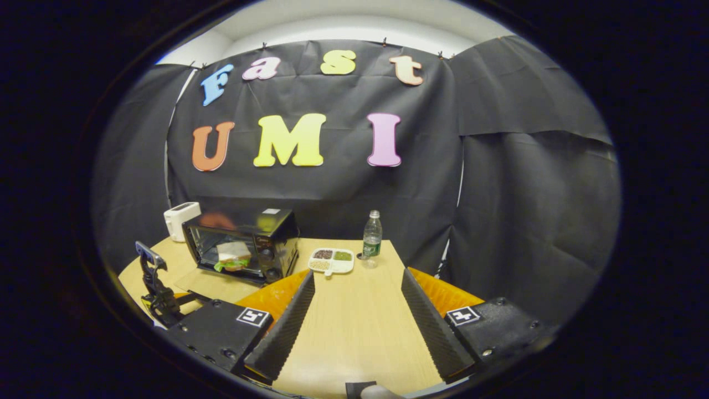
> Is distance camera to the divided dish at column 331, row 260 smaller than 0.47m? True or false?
False
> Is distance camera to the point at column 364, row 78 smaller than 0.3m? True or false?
False
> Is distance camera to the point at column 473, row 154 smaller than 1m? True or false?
True
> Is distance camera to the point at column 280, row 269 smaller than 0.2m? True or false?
False
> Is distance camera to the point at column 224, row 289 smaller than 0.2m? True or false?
False
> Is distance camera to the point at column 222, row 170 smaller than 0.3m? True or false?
False
